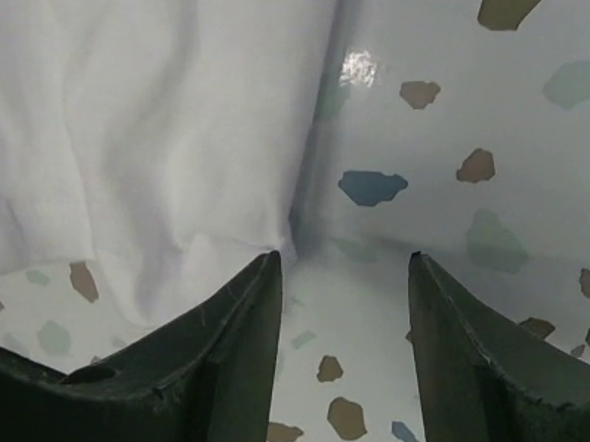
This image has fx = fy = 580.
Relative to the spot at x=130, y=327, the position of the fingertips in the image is higher.
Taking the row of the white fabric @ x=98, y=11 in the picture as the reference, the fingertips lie below it.
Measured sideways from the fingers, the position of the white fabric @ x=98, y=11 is 7.3 cm left.
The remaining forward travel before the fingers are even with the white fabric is 7.0 cm.
